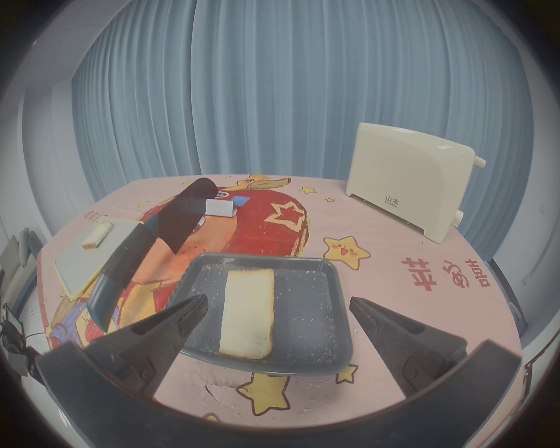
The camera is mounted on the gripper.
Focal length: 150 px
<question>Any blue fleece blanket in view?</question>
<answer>No.</answer>
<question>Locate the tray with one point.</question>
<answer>(314, 355)</answer>
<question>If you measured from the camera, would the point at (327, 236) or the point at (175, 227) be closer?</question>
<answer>Checking the point at (327, 236) against the point at (175, 227), the one with less depth is the point at (175, 227).</answer>
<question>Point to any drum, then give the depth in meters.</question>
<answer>No drum in view, so I can't say.</answer>
